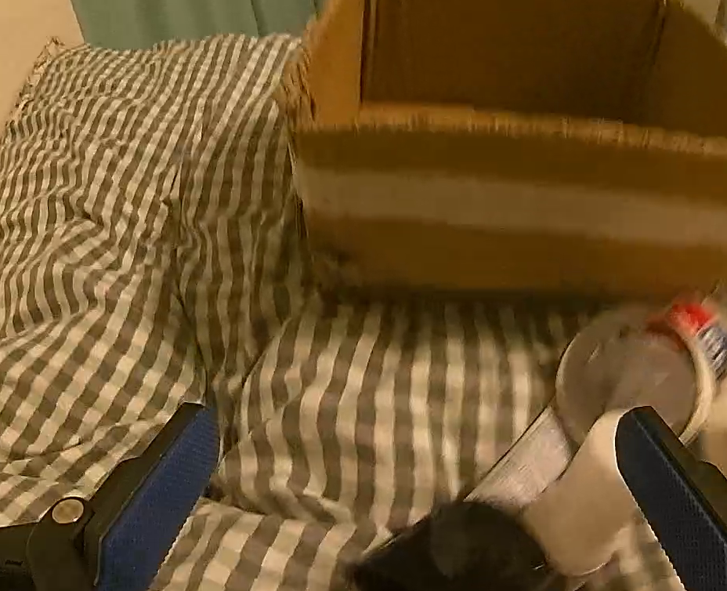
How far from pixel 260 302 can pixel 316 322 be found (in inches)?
1.75

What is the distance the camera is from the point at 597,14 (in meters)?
0.30

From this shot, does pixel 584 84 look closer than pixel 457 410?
No

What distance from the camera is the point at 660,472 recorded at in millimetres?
82

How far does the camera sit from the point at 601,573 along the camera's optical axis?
0.577 feet

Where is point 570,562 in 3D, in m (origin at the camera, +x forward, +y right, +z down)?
(0.158, 0.078, 0.109)

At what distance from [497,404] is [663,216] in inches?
4.94

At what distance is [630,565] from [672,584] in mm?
25

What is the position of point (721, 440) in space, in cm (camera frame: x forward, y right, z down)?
(18.7, 17.9, 7.9)

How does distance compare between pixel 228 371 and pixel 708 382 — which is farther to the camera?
pixel 228 371

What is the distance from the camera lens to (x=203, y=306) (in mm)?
301

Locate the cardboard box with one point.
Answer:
(535, 127)

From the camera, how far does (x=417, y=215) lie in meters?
0.21

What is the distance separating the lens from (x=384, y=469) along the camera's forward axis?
225 millimetres

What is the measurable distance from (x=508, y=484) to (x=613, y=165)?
0.15 meters

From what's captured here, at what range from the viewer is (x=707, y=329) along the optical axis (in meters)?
0.21

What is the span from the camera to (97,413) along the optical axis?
0.24 meters
